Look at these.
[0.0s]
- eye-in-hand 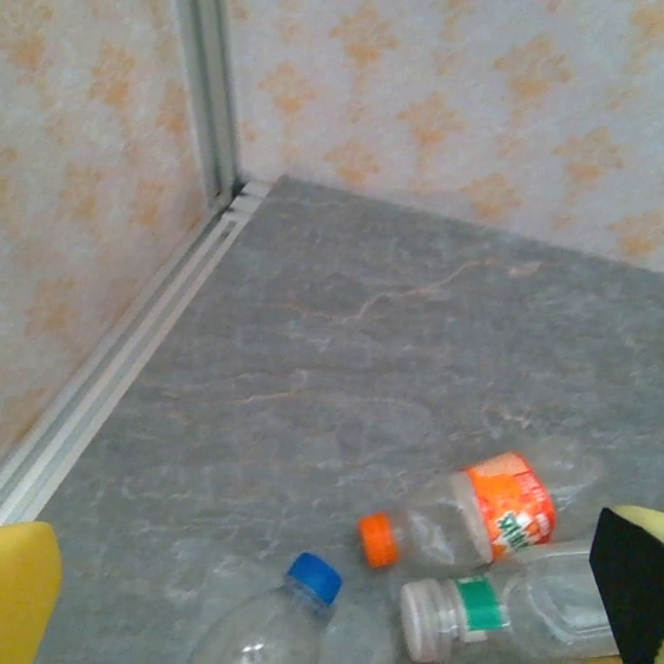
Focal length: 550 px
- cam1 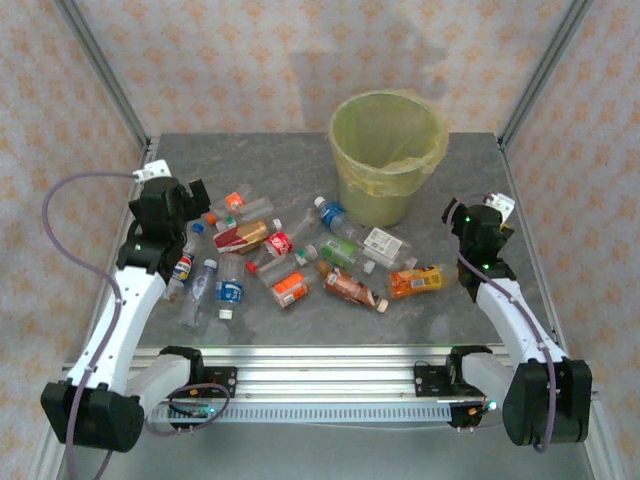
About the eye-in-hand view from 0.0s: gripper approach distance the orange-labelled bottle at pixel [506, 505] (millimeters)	176
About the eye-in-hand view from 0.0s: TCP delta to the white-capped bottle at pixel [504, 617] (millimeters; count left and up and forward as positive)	-96, -188, +124
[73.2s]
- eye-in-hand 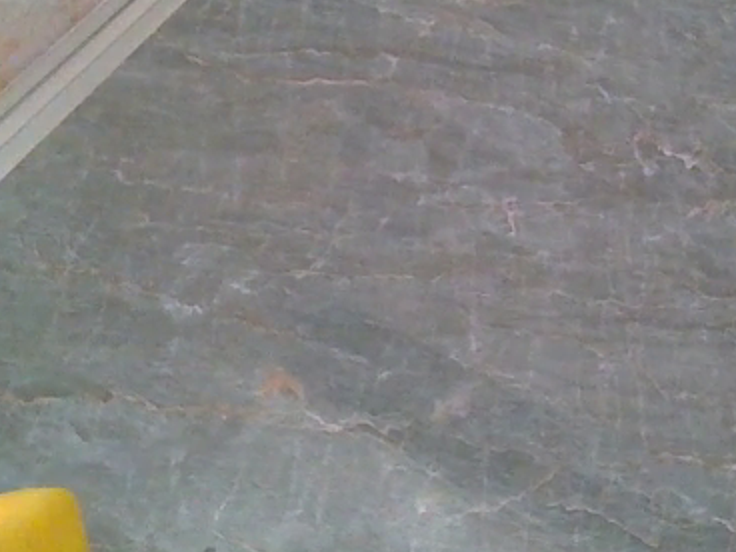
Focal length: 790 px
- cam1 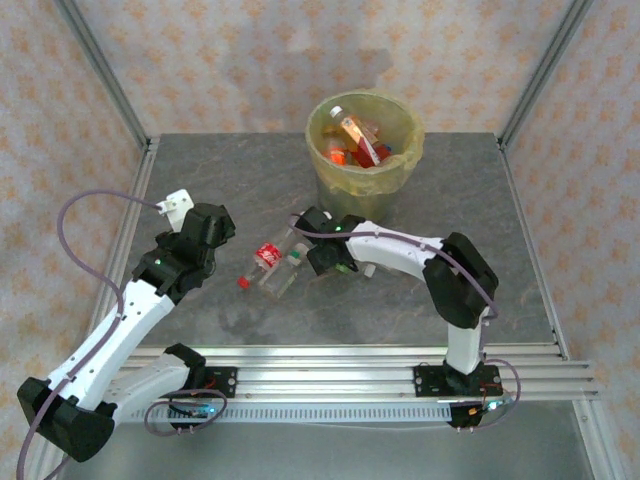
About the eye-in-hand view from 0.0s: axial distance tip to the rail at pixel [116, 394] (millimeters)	289
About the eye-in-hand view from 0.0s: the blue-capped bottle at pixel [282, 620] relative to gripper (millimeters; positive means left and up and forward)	+24, -224, +148
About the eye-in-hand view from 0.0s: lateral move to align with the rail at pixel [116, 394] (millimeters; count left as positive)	+162
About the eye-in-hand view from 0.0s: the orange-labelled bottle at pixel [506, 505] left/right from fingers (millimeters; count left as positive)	-108
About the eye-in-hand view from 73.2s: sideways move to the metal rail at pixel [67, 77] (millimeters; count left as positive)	+218
